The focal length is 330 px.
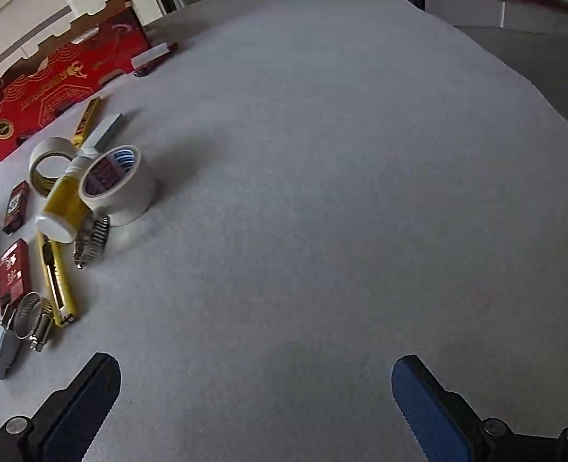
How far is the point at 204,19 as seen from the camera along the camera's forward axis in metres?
0.43

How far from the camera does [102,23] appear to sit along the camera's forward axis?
0.975ft

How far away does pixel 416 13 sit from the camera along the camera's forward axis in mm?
330

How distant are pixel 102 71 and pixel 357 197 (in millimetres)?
375

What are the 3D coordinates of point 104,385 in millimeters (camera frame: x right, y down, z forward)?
(-58, 49, 86)

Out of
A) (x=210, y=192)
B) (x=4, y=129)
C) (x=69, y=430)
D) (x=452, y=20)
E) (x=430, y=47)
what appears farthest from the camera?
(x=452, y=20)

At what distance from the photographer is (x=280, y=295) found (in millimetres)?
157

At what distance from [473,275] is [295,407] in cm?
10.7

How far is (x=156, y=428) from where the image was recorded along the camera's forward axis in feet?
0.41

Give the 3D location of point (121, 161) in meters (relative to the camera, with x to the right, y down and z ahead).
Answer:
(-0.118, -0.053, 0.217)

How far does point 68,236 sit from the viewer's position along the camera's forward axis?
195mm

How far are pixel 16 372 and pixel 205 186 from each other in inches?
7.44

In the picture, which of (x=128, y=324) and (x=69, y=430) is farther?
(x=128, y=324)

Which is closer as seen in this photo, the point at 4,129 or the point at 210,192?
the point at 210,192

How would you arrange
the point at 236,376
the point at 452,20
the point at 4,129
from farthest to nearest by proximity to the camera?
the point at 452,20 → the point at 4,129 → the point at 236,376

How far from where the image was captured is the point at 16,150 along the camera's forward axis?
346 millimetres

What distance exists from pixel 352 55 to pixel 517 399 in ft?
0.98

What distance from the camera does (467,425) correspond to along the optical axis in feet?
0.21

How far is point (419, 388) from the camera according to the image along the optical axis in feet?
0.28

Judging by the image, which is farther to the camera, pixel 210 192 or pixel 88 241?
pixel 210 192

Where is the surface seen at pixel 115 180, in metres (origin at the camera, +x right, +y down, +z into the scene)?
(-0.127, -0.041, 0.224)

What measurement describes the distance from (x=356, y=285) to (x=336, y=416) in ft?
0.20

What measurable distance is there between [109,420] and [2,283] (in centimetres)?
15.9
